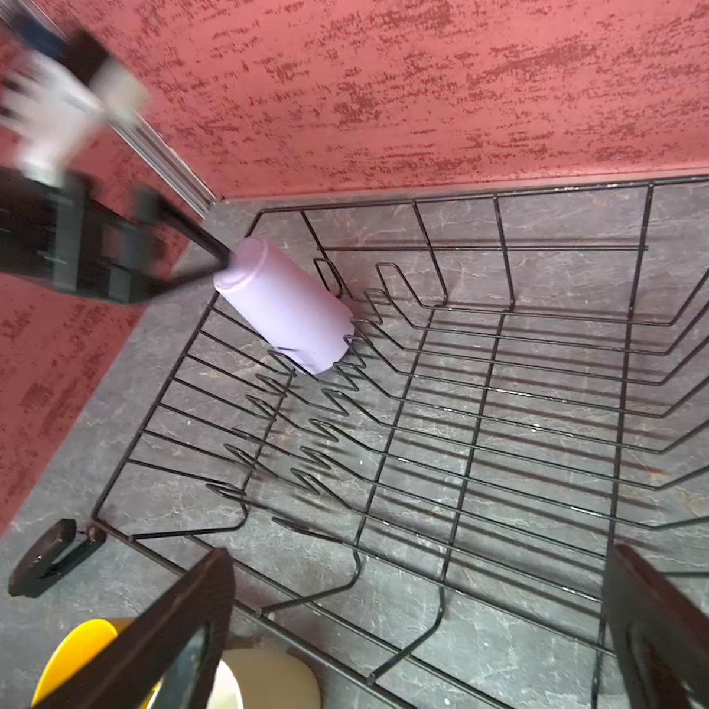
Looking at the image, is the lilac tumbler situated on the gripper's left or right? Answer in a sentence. To center on the lilac tumbler, the arm must translate left.
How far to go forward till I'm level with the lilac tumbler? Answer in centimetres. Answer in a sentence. Measured along the approach axis, the fingertips are short of the lilac tumbler by 28.2 cm.
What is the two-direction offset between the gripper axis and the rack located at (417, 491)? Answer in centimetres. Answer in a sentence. Aligning the claw with the rack located at (417, 491) in the gripper's own frame takes 0.2 cm to the right and 18.5 cm down.
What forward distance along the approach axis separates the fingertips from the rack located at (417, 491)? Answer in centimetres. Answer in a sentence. The along-axis distance from the fingertips to the rack works out to 20.9 cm.
